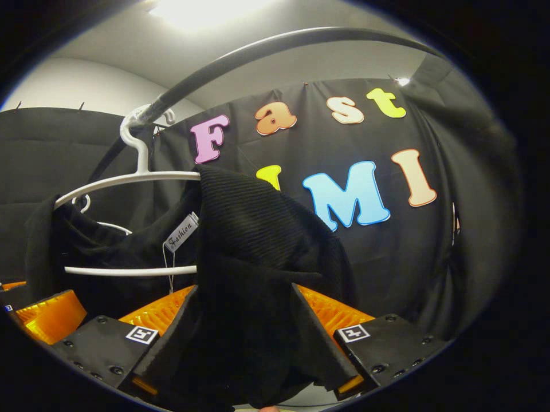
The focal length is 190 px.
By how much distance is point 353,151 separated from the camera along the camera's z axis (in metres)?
0.747

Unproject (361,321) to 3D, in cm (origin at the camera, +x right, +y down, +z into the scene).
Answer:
(5.6, 7.5, 7.9)

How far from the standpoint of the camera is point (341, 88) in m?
0.854

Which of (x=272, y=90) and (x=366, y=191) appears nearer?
(x=366, y=191)

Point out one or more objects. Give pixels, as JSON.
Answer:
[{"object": "paper tag", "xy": [180, 232]}]

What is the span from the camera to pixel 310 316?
92 millimetres

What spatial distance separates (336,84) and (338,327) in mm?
1288

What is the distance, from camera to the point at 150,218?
816mm

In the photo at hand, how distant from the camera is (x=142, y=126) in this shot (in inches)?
5.23

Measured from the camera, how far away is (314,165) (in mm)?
783

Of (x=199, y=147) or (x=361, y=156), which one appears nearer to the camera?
(x=361, y=156)

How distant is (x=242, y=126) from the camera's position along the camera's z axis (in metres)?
0.934

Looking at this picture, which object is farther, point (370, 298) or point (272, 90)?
point (272, 90)

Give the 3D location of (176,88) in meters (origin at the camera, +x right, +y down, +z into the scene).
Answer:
(-0.078, -0.118, 0.109)

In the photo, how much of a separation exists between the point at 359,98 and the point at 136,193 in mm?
1402

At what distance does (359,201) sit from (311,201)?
201 millimetres

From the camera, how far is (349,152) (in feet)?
2.462

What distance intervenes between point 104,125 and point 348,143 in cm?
131.4
